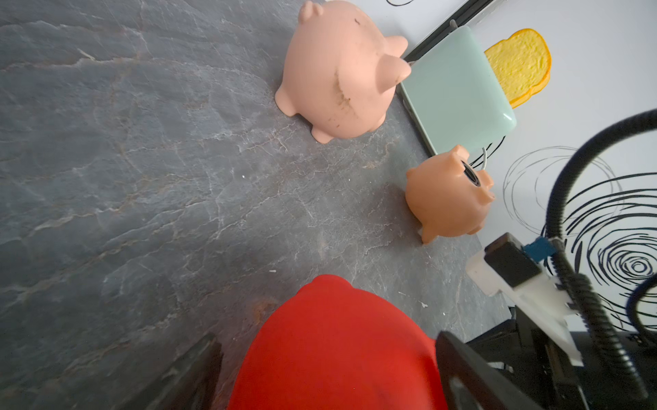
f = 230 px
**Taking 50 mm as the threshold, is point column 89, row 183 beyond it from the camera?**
Yes.

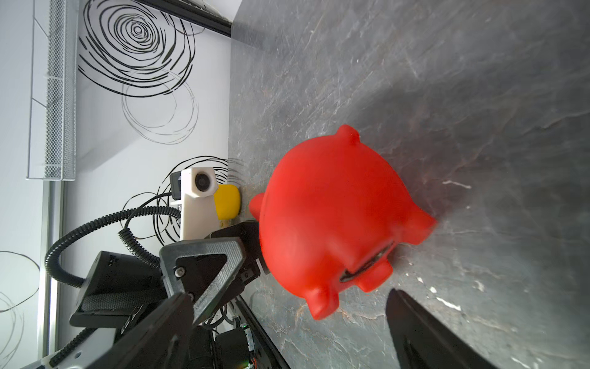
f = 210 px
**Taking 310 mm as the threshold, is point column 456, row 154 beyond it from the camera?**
No.

